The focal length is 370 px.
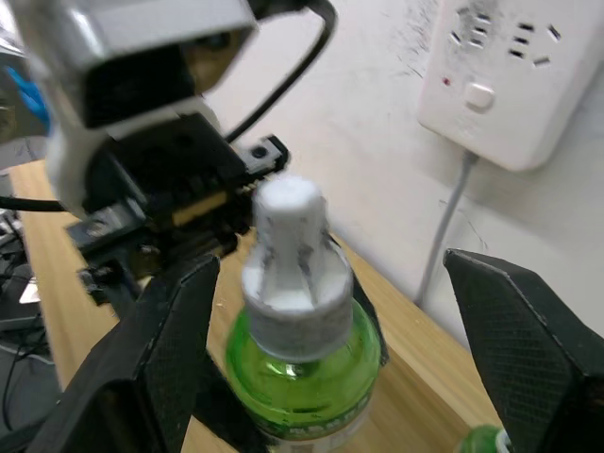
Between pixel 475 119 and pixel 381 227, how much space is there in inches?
7.31

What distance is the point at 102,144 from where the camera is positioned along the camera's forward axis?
11.9 cm

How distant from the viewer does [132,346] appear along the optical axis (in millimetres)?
63

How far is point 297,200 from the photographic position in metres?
0.09

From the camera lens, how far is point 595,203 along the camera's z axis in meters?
0.23

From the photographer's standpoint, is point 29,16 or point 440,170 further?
point 440,170

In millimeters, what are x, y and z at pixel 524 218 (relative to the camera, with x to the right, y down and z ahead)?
(164, -6, 270)

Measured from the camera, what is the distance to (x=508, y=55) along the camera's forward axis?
212mm

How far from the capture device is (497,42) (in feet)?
0.70

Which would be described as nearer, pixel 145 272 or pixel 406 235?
pixel 145 272

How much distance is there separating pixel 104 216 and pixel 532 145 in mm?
239

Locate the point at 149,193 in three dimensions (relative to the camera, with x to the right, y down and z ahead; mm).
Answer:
(-47, -10, 113)

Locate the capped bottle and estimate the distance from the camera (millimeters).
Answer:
(296, 355), 106 millimeters

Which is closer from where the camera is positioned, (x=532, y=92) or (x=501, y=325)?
(x=501, y=325)

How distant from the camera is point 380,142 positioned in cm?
36.2

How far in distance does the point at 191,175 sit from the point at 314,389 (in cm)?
7.7

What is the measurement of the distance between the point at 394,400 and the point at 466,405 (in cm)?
5.5

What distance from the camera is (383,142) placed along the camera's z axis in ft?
1.18
